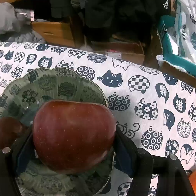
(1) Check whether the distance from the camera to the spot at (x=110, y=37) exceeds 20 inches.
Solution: yes
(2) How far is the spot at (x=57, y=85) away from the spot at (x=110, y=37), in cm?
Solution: 55.3
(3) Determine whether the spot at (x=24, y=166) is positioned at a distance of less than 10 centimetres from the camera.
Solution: yes
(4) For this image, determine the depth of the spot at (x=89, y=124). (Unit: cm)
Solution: 8.6
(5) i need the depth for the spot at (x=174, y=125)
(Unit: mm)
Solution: 184
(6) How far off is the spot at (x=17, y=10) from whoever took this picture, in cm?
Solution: 50.5
